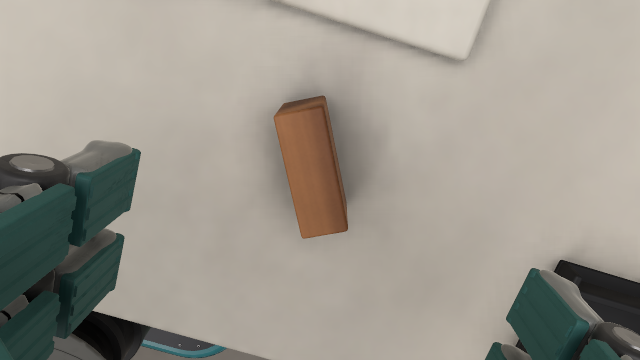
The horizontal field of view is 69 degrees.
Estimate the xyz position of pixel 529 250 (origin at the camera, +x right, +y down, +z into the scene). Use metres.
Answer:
(0.154, 0.052, 0.345)

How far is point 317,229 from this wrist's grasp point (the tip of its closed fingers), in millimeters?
145

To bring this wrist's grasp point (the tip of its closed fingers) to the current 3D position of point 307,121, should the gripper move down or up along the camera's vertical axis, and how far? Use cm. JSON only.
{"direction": "up", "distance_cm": 6.4}

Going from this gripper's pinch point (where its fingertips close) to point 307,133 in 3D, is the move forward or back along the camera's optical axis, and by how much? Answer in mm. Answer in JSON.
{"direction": "forward", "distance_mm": 127}

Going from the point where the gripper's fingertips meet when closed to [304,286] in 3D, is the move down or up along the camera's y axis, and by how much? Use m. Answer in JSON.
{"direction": "down", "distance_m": 0.052}

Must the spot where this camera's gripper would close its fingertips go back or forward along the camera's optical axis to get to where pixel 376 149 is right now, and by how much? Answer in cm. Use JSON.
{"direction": "forward", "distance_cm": 18.0}

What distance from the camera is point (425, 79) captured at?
1.018ft

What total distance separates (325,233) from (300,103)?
84 millimetres

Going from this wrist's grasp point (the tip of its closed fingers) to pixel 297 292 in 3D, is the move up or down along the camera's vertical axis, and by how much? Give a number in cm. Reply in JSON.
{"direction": "down", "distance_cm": 5.7}

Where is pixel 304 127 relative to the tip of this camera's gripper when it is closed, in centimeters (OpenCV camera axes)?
(-0.8, -6.1, 12.6)

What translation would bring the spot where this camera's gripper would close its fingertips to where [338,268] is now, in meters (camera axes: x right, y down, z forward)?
(0.015, 0.037, 0.209)

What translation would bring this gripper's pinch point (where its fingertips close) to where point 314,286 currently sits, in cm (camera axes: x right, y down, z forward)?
(-0.4, 5.2, 21.4)

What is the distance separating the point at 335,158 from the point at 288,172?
0.109 feet

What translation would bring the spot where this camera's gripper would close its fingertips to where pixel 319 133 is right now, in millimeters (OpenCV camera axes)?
(0, -57, 127)

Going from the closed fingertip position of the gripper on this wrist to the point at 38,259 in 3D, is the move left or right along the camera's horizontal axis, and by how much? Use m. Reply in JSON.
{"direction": "left", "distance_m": 0.057}

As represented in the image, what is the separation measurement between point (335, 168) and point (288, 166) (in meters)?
0.028

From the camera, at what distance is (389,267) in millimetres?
353

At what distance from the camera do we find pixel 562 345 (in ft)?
0.390

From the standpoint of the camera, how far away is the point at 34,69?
31.7 cm

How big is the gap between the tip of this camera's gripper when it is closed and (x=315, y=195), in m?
0.140
